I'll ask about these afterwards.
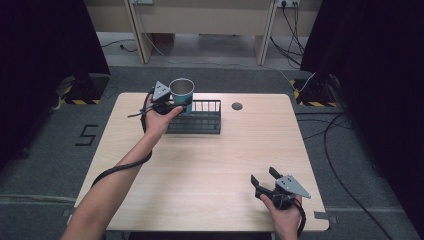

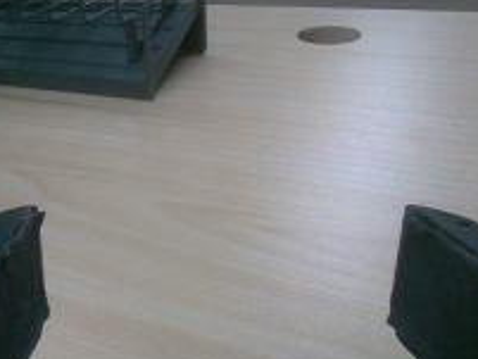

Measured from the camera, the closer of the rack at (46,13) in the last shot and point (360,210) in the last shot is point (360,210) in the last shot.
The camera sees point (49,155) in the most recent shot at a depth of 269 millimeters.
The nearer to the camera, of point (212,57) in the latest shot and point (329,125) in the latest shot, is point (329,125) in the latest shot.
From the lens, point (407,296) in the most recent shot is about 97 millimeters away.
